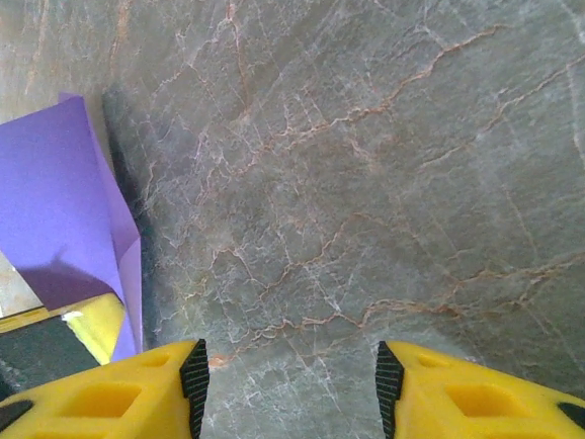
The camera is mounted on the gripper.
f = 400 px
Q: Can you tell how far point (552, 85) is from the camera?
a) 0.043m
b) 0.076m
A: b
Q: Tell me: point (275, 83) or point (441, 348), which is nearer the camera?
a) point (275, 83)
b) point (441, 348)
A: b
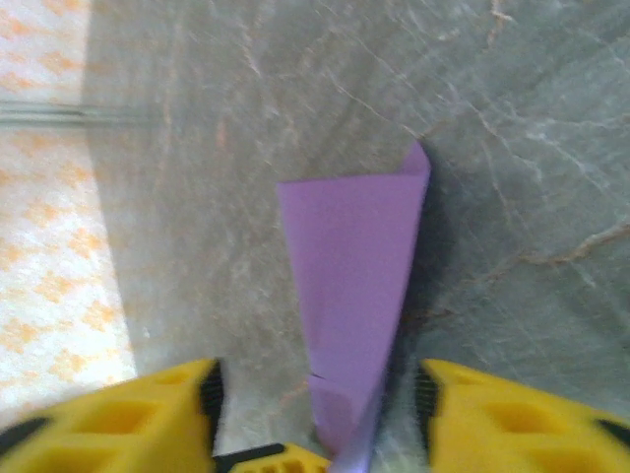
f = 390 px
Q: Can you tell how far point (558, 56) is from the camera?
a) 0.098m
b) 0.165m
A: a
Q: Tell me: point (265, 193) or point (515, 200), which is nearer the camera?
a) point (265, 193)
b) point (515, 200)
A: b
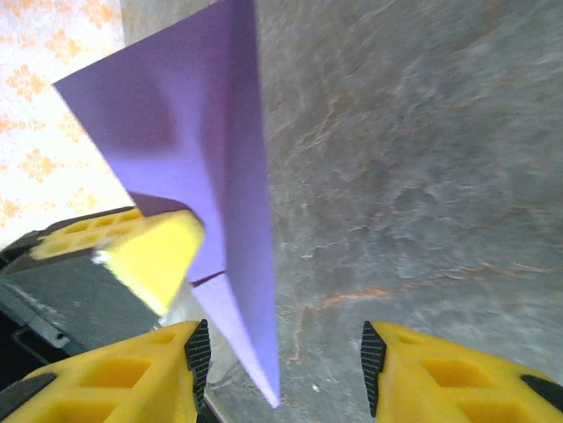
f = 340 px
Q: Can you tell how far point (539, 292) is from the camera?
a) 0.107m
b) 0.069m
c) 0.166m
d) 0.259m
A: a
Q: Tell me: point (433, 48) or point (17, 211), which is nearer the camera?
a) point (17, 211)
b) point (433, 48)
A: b
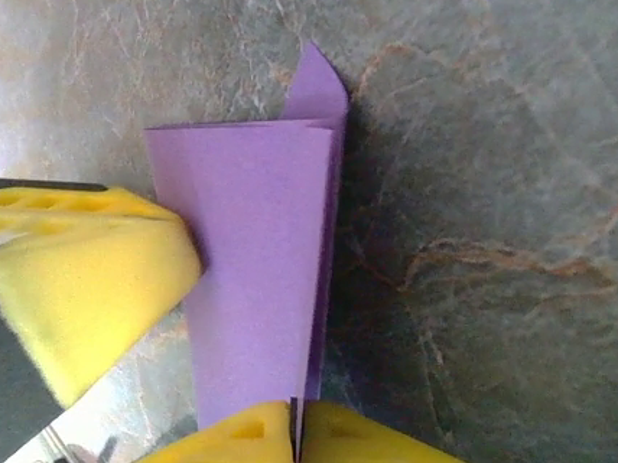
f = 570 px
Q: Can you tell how far point (536, 292) is from the camera?
a) 0.220m
b) 0.119m
c) 0.064m
d) 0.035m
A: c
Q: Tell me: point (212, 279) or point (234, 159), which is nearer the camera?
a) point (212, 279)
b) point (234, 159)
A: b
